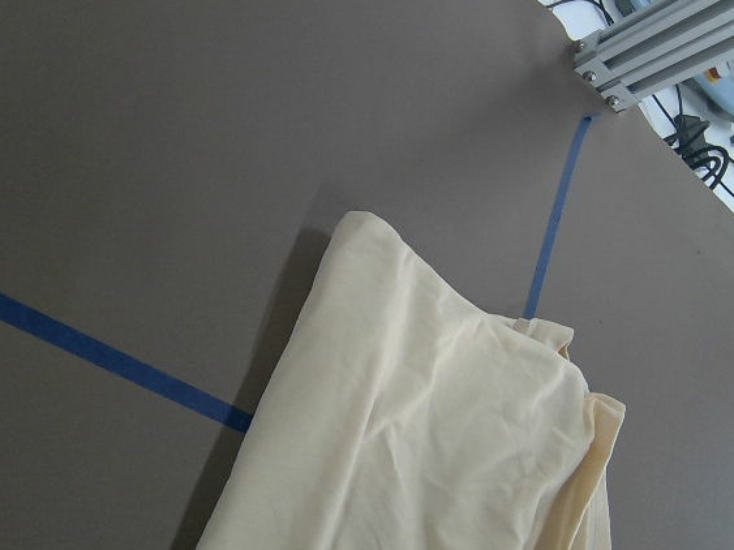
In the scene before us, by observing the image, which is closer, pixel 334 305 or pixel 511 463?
pixel 334 305

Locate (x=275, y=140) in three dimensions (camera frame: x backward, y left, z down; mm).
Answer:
(-346, 52, -77)

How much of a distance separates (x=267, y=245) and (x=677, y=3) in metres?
0.345

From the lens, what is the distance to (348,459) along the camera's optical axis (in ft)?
1.071

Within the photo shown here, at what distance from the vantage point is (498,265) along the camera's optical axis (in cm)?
42.6

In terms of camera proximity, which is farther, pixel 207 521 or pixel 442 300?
pixel 442 300

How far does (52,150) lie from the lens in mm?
281

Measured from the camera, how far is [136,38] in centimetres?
31.2

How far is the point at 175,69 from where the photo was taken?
1.052ft

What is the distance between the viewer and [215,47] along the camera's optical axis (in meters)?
0.336

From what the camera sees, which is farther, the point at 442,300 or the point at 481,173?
the point at 481,173

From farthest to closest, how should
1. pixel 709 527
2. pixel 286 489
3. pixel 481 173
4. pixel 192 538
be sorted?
pixel 709 527 > pixel 481 173 > pixel 286 489 > pixel 192 538

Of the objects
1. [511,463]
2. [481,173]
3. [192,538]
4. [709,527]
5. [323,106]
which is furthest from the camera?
[709,527]

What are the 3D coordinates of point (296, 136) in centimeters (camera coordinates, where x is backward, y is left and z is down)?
(-35.4, 4.1, -8.1)

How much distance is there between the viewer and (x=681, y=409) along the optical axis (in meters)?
0.516

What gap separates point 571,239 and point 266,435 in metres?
0.291

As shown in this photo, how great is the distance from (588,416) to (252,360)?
0.257m

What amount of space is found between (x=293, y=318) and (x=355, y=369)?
4.6cm

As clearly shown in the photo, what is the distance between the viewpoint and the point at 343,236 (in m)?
0.355

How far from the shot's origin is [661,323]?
0.521 meters

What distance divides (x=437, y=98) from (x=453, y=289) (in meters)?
0.135

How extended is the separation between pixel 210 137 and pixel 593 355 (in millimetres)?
324

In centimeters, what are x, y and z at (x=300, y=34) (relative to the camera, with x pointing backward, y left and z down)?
(-36.9, 4.0, -14.6)
